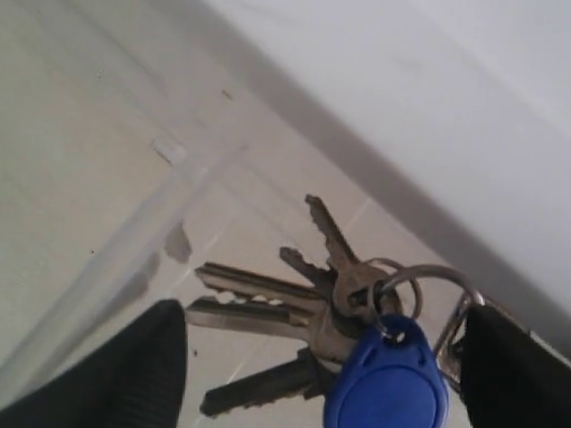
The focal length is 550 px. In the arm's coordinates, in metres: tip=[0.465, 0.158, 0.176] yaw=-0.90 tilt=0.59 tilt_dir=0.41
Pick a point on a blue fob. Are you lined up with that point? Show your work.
Blue fob: at (387, 399)
Where the gripper would land: (326, 334)
Error right in the picture ≈ 0.012 m
Error up in the picture ≈ -0.014 m
Picture right, in the arm's axes = (cos(yaw), sin(yaw)) = (cos(-0.90), sin(-0.90)) = (0.622, -0.783)
Picture up, in the arm's axes = (-sin(yaw), cos(yaw)) = (0.783, 0.622)
Move = error right * picture right + error up * picture up = 0.012 * (0.622, -0.783) + (-0.014) * (0.783, 0.622) = (-0.003, -0.018) m
Target = tip + move = (0.465, 0.158) + (-0.003, -0.018) = (0.462, 0.140) m
Distance to move = sqrt((-0.003)^2 + (-0.018)^2) = 0.018 m
Lined up (within 0.02 m)? 0.018 < 0.02, so yes
